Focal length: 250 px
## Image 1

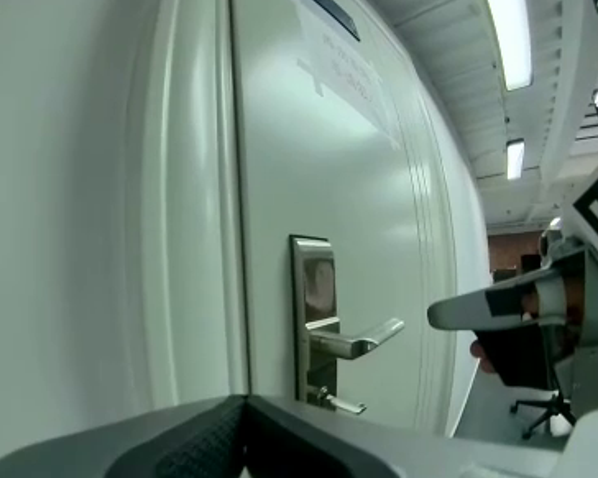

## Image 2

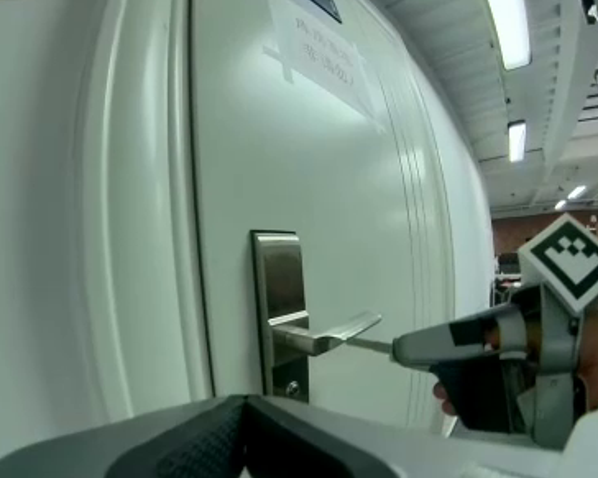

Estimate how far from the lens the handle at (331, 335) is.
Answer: About 24 centimeters
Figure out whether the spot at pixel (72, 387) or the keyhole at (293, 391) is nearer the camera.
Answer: The spot at pixel (72, 387)
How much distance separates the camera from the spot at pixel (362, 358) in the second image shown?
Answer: About 40 centimeters
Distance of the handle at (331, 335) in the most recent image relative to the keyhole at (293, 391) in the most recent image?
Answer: About 9 centimeters
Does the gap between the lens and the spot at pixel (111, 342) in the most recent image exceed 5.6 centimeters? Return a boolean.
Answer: True
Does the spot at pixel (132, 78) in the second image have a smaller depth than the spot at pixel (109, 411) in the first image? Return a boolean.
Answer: False
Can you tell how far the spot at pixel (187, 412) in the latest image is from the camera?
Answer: About 7 centimeters
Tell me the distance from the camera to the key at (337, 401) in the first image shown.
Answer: About 27 centimeters
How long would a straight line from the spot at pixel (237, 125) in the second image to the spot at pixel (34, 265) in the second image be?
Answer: About 25 centimeters
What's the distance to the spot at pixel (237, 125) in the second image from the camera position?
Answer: About 27 centimeters
